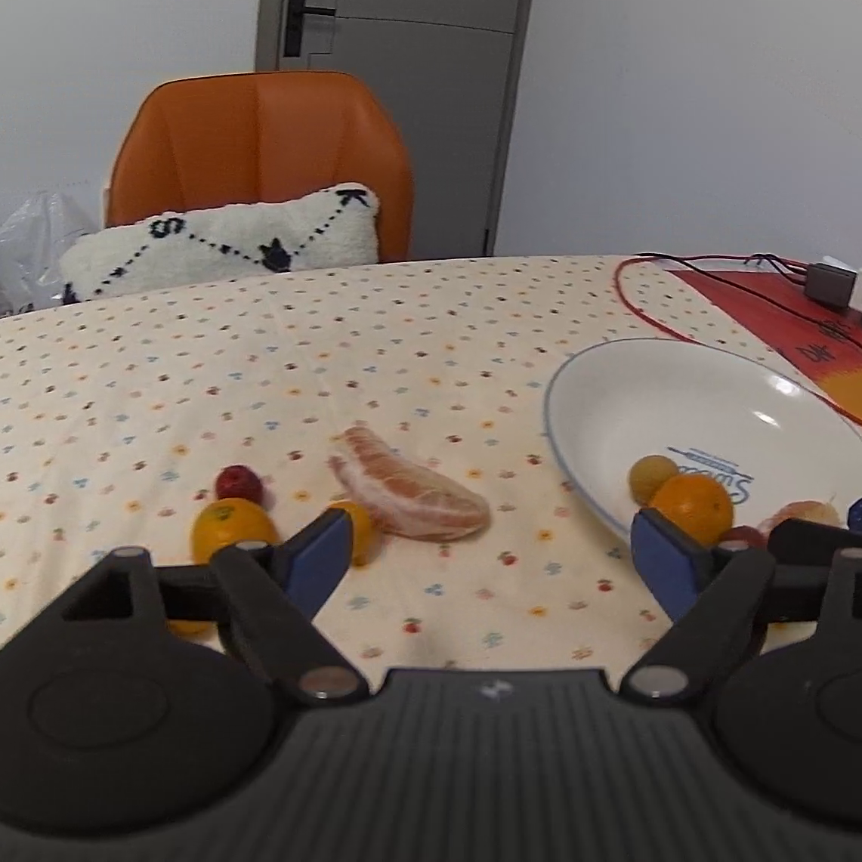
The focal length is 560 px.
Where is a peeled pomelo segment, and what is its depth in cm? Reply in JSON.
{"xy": [407, 498], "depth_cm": 24.6}
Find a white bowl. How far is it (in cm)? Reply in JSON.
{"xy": [726, 416], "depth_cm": 35.2}
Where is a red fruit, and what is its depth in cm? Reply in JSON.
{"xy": [239, 481], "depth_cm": 24.0}
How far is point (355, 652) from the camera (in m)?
0.198
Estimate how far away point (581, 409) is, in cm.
31.5
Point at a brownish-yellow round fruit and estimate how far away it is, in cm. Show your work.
Position in the image: (650, 471)
Opposite edges: (631, 494), (667, 457)
Size in the image = √((667 − 631)² + (494 − 457)²) = 52 px
Actual size ≈ 2.6 cm
Distance = focal length × actual size ÷ size in the image = 560 × 2.6 ÷ 52 = 28.0 cm
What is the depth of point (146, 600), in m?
0.071
